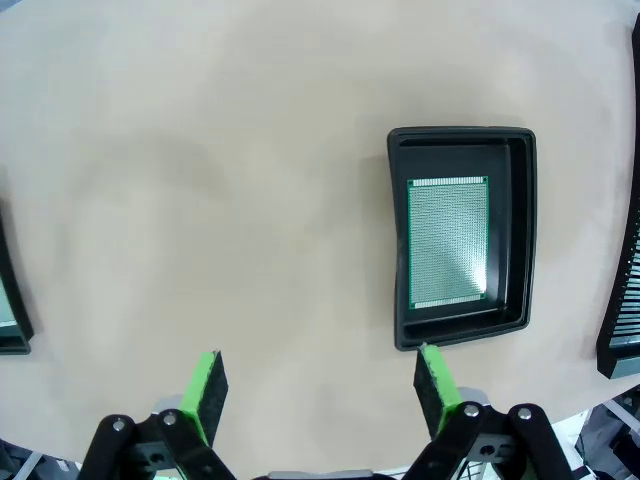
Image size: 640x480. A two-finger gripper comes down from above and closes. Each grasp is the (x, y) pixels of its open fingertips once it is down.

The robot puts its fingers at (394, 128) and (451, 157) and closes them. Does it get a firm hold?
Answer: No

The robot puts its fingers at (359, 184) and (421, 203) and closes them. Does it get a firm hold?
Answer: Yes

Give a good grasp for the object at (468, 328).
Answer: [[491, 231], [542, 204]]

